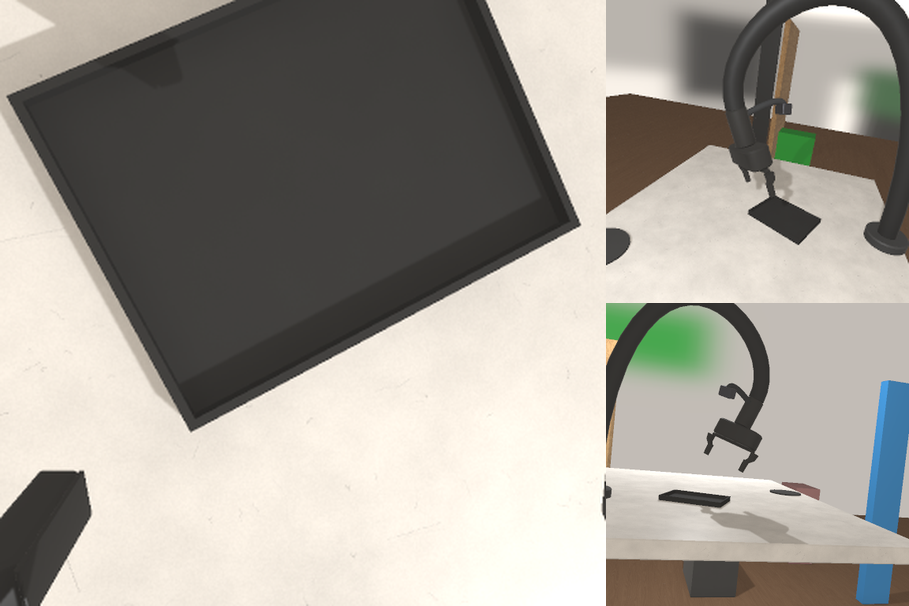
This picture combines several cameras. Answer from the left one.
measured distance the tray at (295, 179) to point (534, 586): 165 mm
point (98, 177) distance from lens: 232 mm
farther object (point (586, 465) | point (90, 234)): point (586, 465)
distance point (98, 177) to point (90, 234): 19 mm
